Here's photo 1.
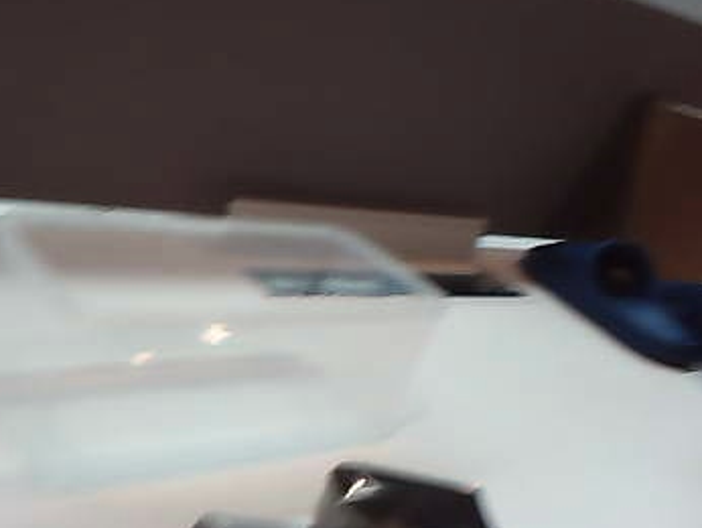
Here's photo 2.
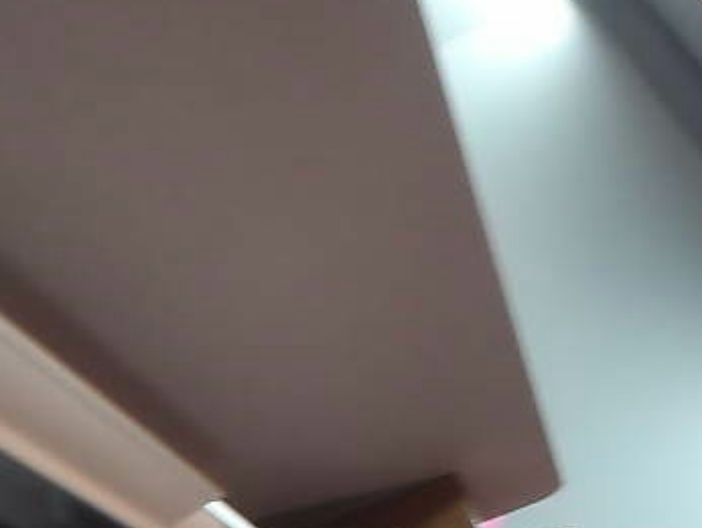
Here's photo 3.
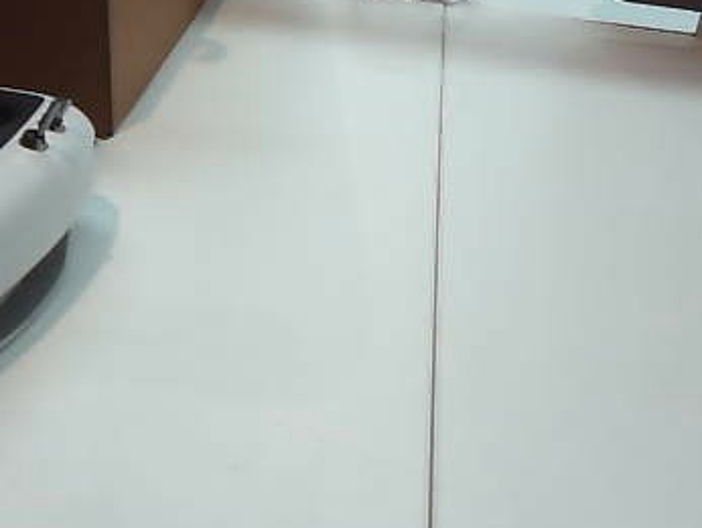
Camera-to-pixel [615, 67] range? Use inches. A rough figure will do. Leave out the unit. 24
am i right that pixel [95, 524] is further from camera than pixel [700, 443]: No
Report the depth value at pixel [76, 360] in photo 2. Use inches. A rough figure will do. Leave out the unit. 24
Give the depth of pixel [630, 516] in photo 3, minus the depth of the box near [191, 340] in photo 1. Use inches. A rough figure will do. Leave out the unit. -7
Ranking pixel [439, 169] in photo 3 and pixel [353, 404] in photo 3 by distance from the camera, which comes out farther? pixel [439, 169] in photo 3
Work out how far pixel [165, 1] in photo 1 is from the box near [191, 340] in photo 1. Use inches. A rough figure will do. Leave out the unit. 15
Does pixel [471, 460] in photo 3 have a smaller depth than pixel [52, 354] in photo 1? Yes
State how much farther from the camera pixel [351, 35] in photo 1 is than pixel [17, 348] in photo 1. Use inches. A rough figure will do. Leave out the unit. 15
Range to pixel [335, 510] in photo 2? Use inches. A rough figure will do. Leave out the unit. 36
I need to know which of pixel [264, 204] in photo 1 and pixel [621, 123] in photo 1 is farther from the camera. pixel [621, 123] in photo 1
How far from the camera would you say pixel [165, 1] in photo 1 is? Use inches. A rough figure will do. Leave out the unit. 29
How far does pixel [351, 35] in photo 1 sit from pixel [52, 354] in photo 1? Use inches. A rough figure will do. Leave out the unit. 20
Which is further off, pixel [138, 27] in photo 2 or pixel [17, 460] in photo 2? pixel [17, 460] in photo 2
